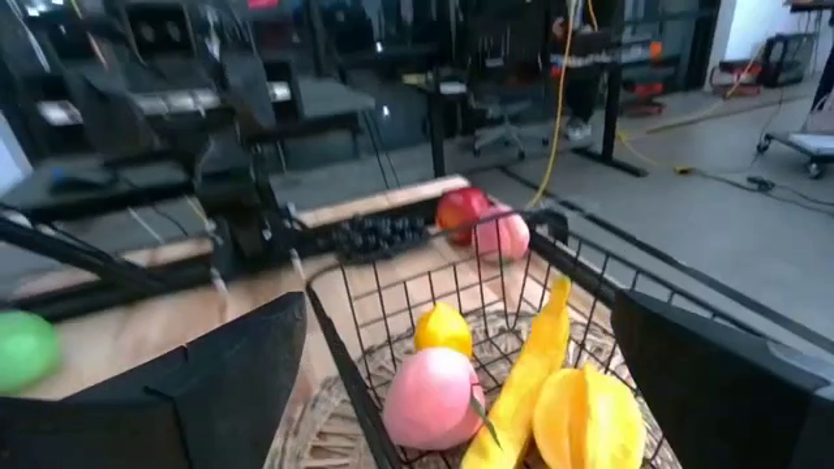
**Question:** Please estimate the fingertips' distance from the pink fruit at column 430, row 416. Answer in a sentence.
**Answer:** I estimate 20.5 centimeters.

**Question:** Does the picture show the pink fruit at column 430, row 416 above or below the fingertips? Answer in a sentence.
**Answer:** The pink fruit at column 430, row 416 appears below the fingertips in the picture.

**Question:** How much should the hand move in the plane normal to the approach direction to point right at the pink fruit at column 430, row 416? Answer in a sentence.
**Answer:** It's 0.7 centimeters left and 16.0 centimeters down.

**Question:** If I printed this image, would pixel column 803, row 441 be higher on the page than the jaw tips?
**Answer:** No.

